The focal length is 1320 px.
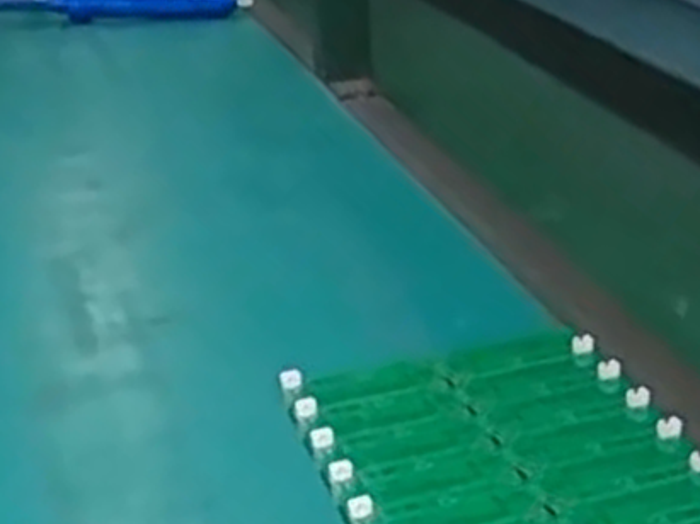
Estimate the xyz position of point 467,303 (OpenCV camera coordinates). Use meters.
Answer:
(0.060, 0.021, 0.667)

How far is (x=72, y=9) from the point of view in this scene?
141.0cm

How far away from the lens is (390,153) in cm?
90.2

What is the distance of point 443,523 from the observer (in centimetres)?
47.7

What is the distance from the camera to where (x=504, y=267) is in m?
0.704

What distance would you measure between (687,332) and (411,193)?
24.0 centimetres

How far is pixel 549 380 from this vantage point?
56.5cm

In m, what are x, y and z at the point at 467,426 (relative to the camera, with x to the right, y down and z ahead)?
(0.048, 0.068, 0.540)

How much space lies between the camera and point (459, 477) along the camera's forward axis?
0.503m

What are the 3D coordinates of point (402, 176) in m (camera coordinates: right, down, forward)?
(0.035, -0.055, 0.856)

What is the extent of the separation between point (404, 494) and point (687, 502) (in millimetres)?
107

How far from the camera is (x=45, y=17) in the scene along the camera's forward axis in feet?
4.583

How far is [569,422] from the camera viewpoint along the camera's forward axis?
1.737ft

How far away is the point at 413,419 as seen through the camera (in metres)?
0.550
